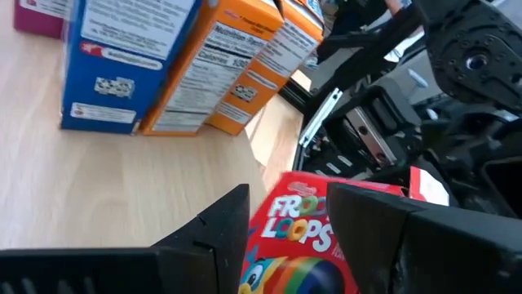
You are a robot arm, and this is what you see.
[request] Compute the lateral displacement of the red box located at (x=41, y=15) from the center of the fingertips. Measure in cm. Tell me briefly.
[reply] Looks like 15.6 centimetres left.
[request] Compute the lateral displacement of the orange box located at (x=298, y=39) from the center of the fingertips. Measure in cm. Tell me briefly.
[reply] Looks like 1.2 centimetres right.
[request] how much further forward from the jaw tips to the orange box located at (x=298, y=39)
Measure in cm. Tell me briefly.
[reply] 8.6 centimetres along the approach axis.
